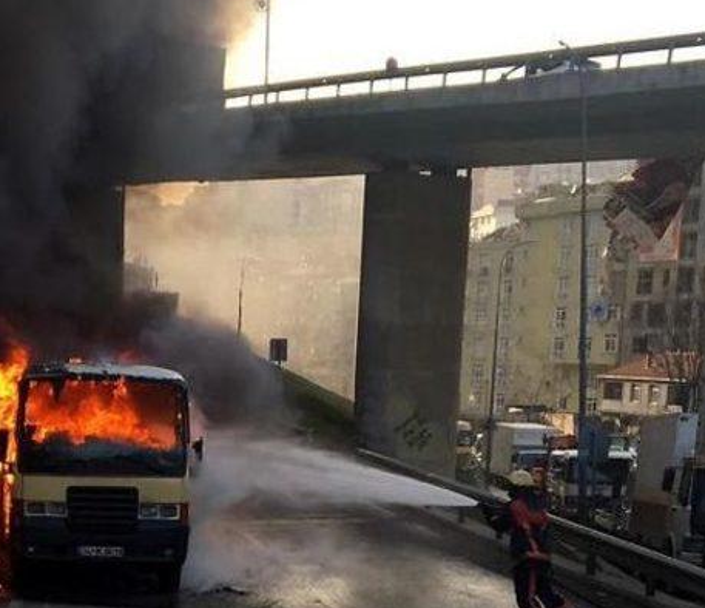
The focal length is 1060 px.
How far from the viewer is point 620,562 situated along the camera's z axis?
10836mm

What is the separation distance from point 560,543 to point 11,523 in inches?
296

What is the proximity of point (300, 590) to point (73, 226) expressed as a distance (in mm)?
12240

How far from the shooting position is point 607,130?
25680 millimetres

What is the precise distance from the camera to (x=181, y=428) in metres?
10.0

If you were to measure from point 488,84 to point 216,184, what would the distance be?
345 inches

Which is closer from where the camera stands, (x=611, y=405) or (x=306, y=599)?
(x=306, y=599)

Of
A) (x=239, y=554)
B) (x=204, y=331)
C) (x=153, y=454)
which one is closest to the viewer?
(x=153, y=454)

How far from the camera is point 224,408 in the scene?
2423 centimetres

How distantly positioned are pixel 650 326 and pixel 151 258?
59638 millimetres

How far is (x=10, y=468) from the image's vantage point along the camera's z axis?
32.2 ft

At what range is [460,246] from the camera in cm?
2886

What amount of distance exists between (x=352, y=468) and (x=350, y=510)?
1768 millimetres

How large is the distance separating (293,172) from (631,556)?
22.4 metres

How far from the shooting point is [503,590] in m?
11.1

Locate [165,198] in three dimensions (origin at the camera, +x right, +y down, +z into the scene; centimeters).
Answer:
(-479, -271, 2710)

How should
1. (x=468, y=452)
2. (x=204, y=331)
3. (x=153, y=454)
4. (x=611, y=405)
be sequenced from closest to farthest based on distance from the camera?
(x=153, y=454) → (x=204, y=331) → (x=468, y=452) → (x=611, y=405)

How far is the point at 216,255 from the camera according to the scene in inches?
1157

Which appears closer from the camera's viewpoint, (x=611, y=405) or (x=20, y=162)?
(x=20, y=162)

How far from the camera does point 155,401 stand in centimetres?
1012

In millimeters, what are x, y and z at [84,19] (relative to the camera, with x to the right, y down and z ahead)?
(-4987, -5280, 19717)

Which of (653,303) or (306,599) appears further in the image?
(653,303)

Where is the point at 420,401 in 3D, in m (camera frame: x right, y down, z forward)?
(1.82, 2.63, 28.28)
